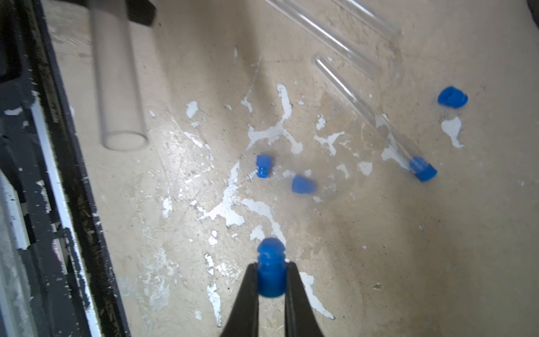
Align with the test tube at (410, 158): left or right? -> Right.
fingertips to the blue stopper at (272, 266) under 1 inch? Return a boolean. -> True
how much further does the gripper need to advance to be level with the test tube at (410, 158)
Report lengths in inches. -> 4.5 inches.
